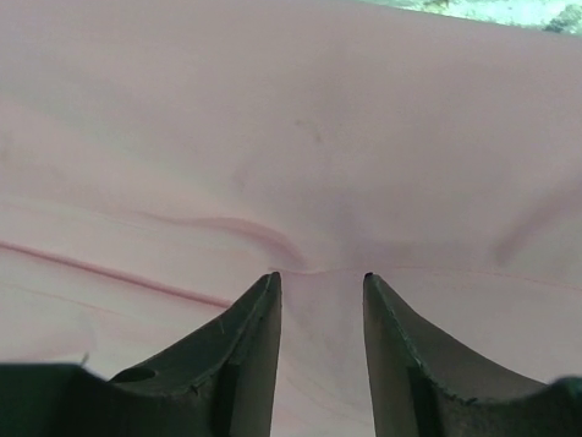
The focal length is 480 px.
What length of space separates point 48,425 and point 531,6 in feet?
0.604

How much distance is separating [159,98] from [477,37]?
5.02 inches

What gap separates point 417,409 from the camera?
6.3cm

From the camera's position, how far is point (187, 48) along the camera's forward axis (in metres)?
0.196

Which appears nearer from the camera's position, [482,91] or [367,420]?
[482,91]

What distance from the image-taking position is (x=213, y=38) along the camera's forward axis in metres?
0.193

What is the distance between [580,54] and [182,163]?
159 millimetres

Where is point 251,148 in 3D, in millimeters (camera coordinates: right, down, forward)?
(-16, -29, 201)

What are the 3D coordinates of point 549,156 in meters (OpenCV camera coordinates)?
(0.096, -0.023, 0.172)

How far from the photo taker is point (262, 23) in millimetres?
186

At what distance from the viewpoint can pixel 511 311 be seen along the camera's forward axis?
0.192 meters

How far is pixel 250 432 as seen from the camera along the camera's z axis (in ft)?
0.296

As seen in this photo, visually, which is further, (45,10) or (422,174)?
(45,10)

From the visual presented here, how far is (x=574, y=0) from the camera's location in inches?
6.19

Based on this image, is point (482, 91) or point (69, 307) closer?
point (482, 91)

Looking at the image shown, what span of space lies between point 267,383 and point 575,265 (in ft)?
0.446

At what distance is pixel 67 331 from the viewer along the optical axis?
0.834 ft

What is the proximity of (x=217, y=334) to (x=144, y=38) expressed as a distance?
0.148 metres

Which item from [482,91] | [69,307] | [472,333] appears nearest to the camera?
[482,91]

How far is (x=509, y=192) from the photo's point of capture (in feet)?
0.589

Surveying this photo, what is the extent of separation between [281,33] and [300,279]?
0.333 ft

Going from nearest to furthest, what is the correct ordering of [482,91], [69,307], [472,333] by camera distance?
[482,91]
[472,333]
[69,307]

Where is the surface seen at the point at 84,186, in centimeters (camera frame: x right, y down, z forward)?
(-9.4, -1.4, 22.7)
